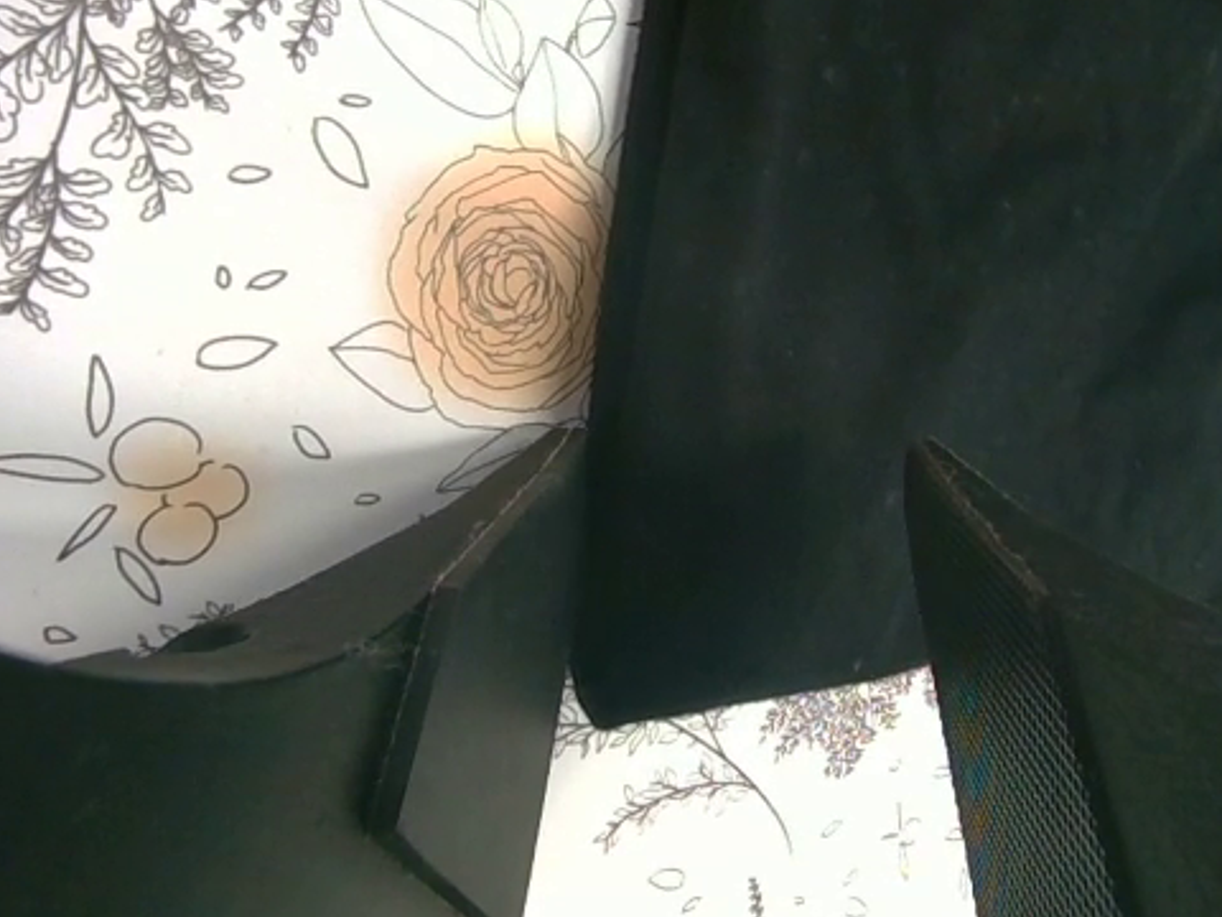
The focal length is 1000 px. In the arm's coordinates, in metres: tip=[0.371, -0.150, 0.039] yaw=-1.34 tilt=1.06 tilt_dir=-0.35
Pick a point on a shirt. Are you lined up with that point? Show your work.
Shirt: pixel (973, 174)
Spot straight below the gripper: (675, 444)
Offset right in the picture ~ 0.072 m
Offset up in the picture ~ 0.048 m
Picture right, in the arm's axes = (cos(yaw), sin(yaw)) = (cos(-1.34), sin(-1.34)) = (0.229, -0.973)
Picture up, in the arm's axes = (-sin(yaw), cos(yaw)) = (0.973, 0.229)
Move = offset right * picture right + offset up * picture up = 0.072 * (0.229, -0.973) + 0.048 * (0.973, 0.229) = (0.063, -0.059) m
Goal = tip + move = (0.371, -0.150) + (0.063, -0.059) = (0.434, -0.209) m
Distance to move = sqrt(0.063**2 + (-0.059)**2) = 0.086 m
Lined up (within 0.02 m)? 0.086 >= 0.02, so no
